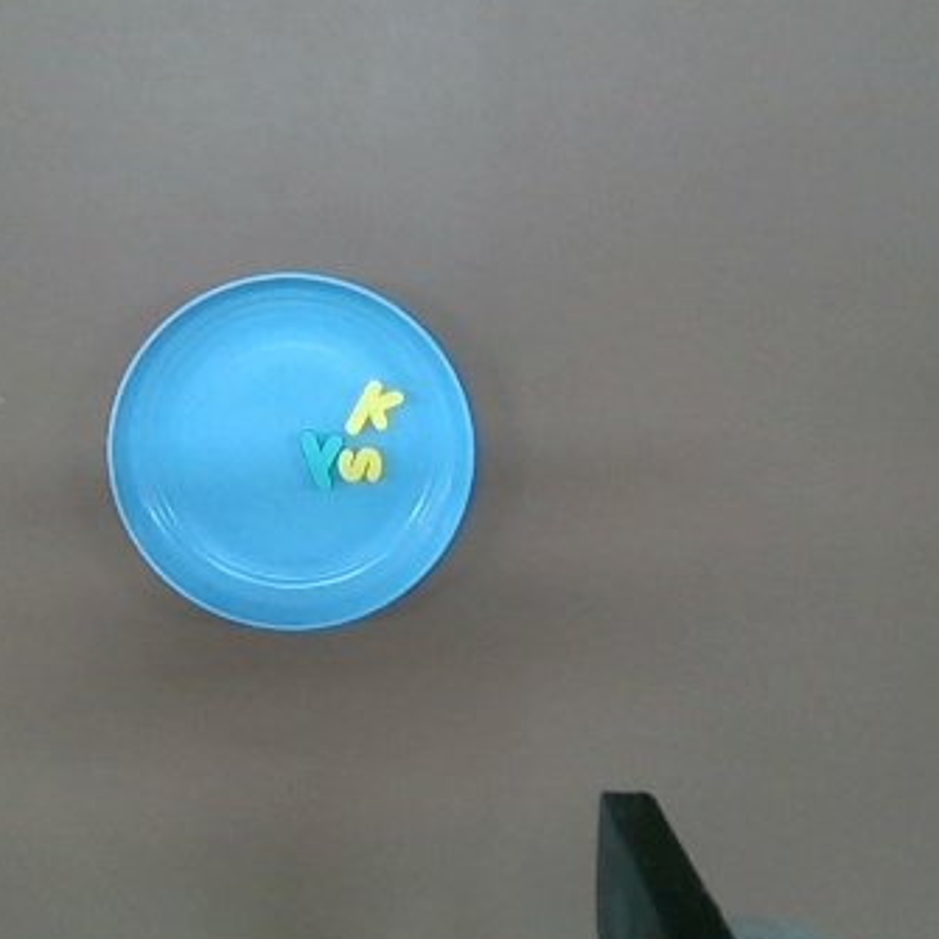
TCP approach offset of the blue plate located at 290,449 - 44.9 cm.
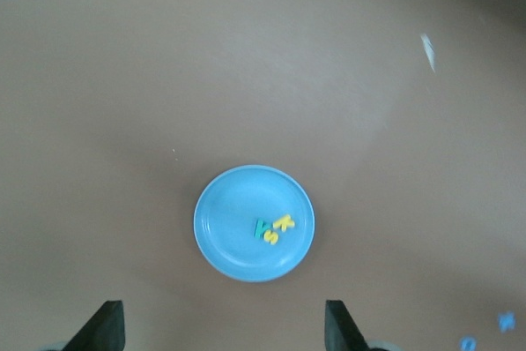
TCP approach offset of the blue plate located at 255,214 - 41.4 cm.
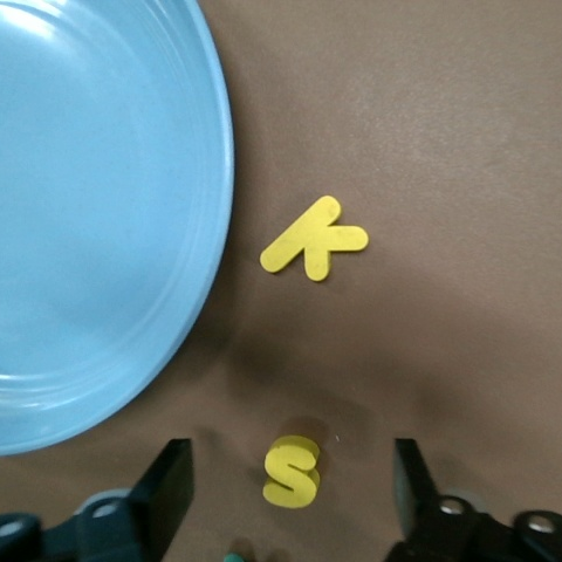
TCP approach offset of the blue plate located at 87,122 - 0.6 cm.
